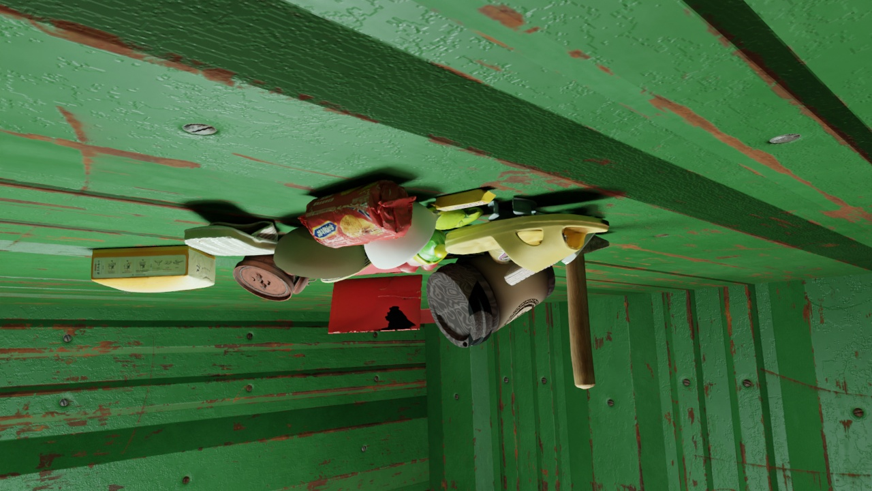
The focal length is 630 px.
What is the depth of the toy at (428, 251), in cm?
112.9
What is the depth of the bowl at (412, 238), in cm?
89.8
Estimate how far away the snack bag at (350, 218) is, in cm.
84.2
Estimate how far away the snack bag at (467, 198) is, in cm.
89.4
